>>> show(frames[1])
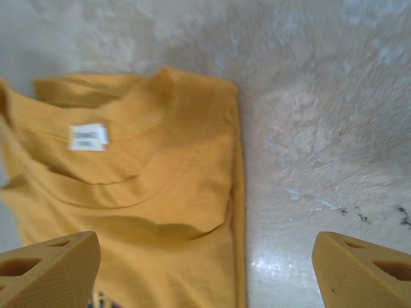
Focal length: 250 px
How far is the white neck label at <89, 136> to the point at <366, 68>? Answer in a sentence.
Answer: The actual distance between the white neck label at <89, 136> and the point at <366, 68> is close to 15.8 cm.
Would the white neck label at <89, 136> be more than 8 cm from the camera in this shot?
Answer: yes
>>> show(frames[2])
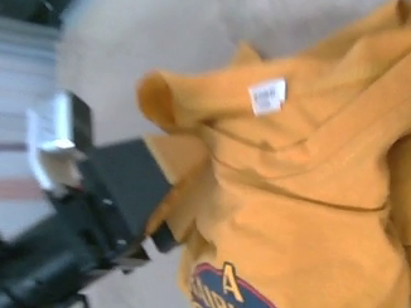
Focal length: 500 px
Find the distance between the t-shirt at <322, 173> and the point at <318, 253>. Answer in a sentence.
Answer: The direct distance between the t-shirt at <322, 173> and the point at <318, 253> works out to 4.1 cm.
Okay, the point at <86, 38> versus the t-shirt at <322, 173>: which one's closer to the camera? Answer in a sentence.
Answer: Looking at the point at <86, 38> and the t-shirt at <322, 173>, what sits nearer the lens is the t-shirt at <322, 173>.
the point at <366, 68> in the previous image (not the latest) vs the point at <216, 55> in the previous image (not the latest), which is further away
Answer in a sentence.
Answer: Of the pair the point at <366, 68> in the previous image (not the latest) and the point at <216, 55> in the previous image (not the latest), the one farther out is the point at <216, 55> in the previous image (not the latest).
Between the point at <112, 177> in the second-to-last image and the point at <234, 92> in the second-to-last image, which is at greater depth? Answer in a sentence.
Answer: Between the point at <112, 177> in the second-to-last image and the point at <234, 92> in the second-to-last image, the more distant from the lens is the point at <112, 177> in the second-to-last image.
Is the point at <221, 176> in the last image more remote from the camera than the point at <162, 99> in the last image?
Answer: no
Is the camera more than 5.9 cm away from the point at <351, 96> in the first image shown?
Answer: yes
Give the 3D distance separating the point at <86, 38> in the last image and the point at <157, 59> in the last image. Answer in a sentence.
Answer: A string stretched from the point at <86, 38> in the last image to the point at <157, 59> in the last image would measure 22.8 cm.
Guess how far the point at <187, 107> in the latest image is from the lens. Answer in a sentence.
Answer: The point at <187, 107> in the latest image sits 33.7 cm from the camera.
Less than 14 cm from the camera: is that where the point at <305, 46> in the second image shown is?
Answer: no
